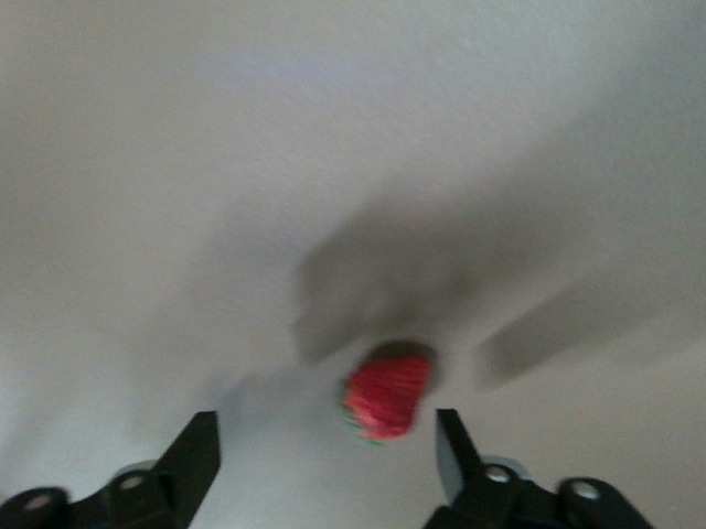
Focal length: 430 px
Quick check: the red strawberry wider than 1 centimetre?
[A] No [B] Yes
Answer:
B
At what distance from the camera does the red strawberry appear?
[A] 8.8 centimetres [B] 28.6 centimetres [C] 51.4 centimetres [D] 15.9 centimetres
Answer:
D
